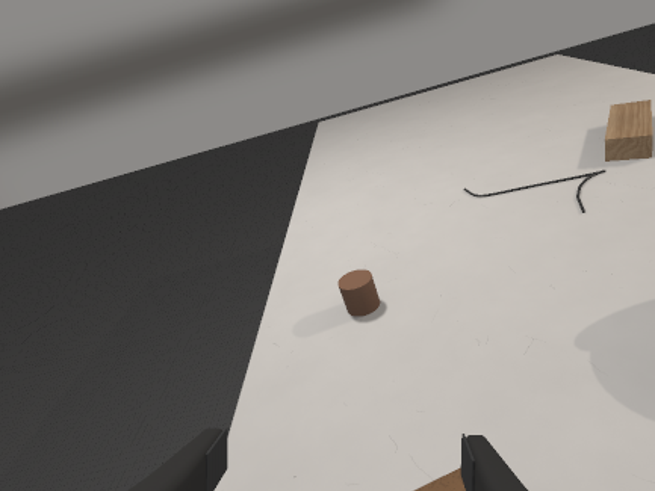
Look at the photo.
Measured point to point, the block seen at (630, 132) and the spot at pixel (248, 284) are 158.0 cm apart.
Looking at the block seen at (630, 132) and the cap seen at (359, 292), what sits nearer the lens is the cap.
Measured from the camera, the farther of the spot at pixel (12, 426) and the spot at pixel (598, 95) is the spot at pixel (12, 426).
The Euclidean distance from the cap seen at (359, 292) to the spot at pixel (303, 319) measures 7.1 cm.
